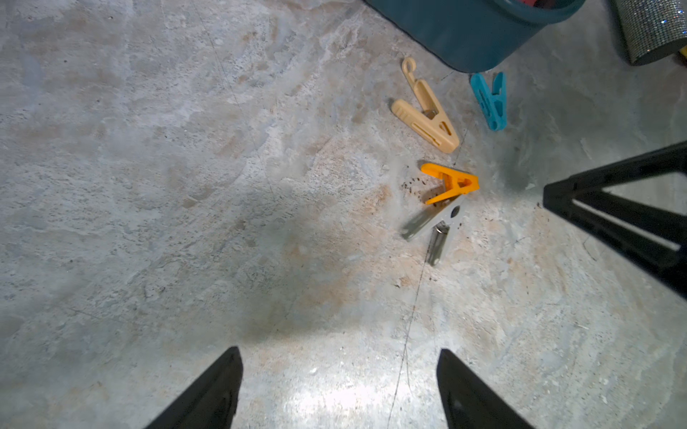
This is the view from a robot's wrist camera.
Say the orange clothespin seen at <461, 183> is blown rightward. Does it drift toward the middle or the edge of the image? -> The edge.
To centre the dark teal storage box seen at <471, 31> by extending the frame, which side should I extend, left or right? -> Right.
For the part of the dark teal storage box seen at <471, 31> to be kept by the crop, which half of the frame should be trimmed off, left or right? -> Left.
